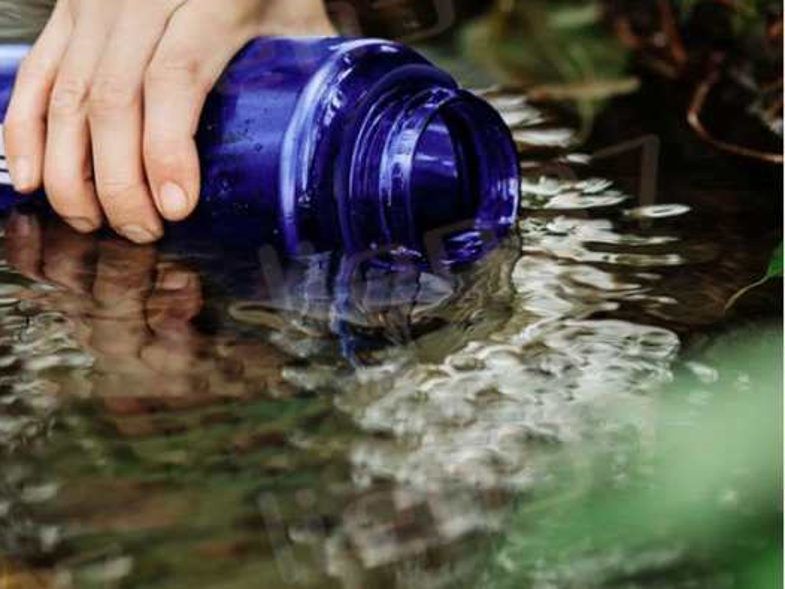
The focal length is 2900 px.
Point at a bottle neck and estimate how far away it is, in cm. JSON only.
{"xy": [432, 176], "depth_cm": 102.7}
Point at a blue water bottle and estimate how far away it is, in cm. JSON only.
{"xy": [263, 149], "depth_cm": 97.8}
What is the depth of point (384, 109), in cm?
97.8
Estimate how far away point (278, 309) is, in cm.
97.1
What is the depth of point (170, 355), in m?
0.94
